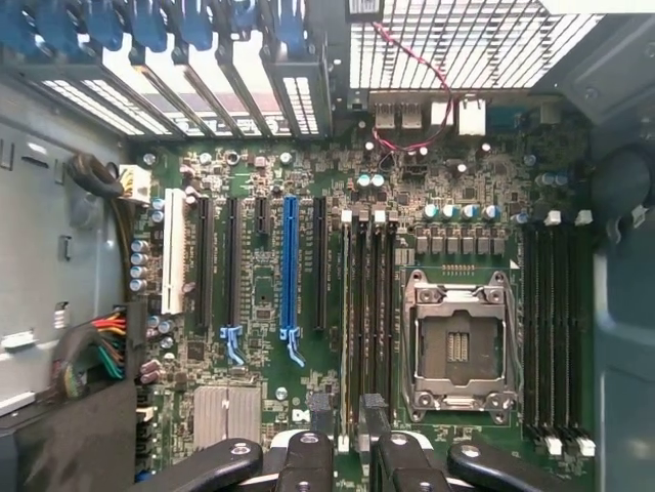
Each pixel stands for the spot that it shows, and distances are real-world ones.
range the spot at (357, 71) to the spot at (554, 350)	223mm
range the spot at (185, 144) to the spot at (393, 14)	180mm
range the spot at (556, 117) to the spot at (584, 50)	63mm
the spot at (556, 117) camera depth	259mm
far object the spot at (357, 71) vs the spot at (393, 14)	the spot at (357, 71)
